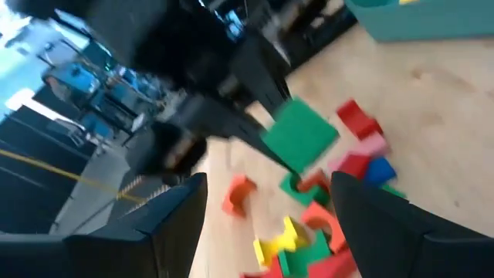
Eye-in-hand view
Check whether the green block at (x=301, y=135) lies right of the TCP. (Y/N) Y
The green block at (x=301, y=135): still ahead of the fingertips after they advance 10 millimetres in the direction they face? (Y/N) Y
